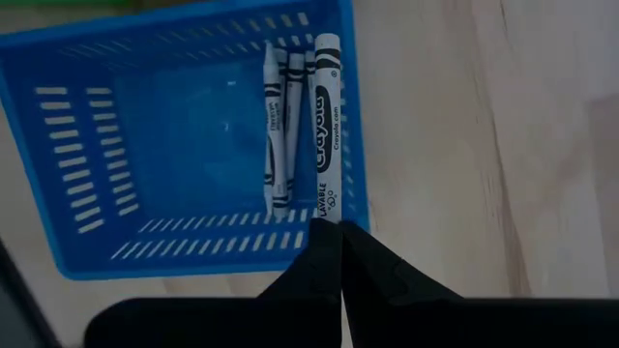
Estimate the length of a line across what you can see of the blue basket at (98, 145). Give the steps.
Real size ≈ 14.9 cm
Edge pixels: (21, 153), (362, 127)
Size in the image = √((362 − 21)² + (153 − 127)²) = 342 px
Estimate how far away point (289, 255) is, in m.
0.143
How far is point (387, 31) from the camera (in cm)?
16.5
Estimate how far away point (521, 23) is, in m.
0.158
